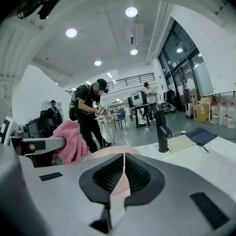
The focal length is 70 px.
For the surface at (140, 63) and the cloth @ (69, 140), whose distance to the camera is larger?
surface at (140, 63)

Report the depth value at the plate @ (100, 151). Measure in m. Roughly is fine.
0.3

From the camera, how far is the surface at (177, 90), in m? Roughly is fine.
3.1

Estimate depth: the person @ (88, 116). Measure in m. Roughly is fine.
1.2

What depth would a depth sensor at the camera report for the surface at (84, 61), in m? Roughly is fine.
4.0

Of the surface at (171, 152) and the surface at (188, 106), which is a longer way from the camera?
surface at (188, 106)

